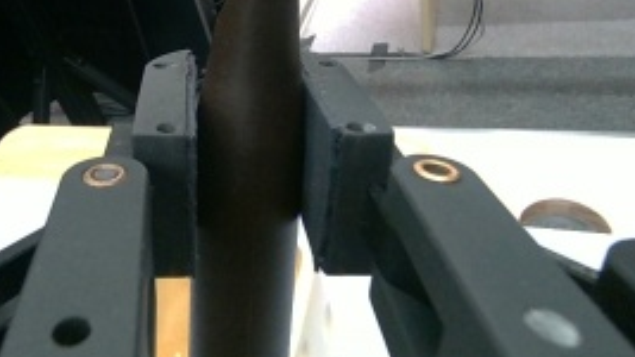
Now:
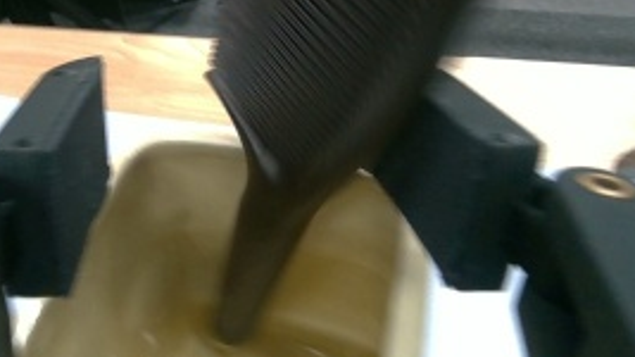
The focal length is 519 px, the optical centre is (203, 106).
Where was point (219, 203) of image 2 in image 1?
hidden
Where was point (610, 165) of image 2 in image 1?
[520, 212]
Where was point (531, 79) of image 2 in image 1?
[469, 150]
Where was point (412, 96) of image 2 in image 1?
on the gripper
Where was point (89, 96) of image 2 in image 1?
on the gripper
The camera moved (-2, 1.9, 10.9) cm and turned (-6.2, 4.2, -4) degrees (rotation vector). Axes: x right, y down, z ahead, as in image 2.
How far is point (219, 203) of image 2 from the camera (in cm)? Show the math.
In image 1: hidden, so can't triangulate
Estimated depth ≈ 15.3 cm
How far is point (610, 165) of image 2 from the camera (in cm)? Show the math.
In image 1: (520, 212)
Lens distortion: small
Corrected for the turn = (520, 212) rotated by (6.2, -4.2, 4) degrees = (459, 171)
Disparity in x = 459 − 610 = -151 px
Pixels from centre = 459 − 203 = 256 px
Depth = (focal length × move right − pixels from centre × move ahead) ÷ disparity = (519 × (-2) − 256 × 10.9) ÷ (-151) = (-1038 − 2790.4) ÷ (-151) = -3828.4 ÷ (-151) = 25.4 cm
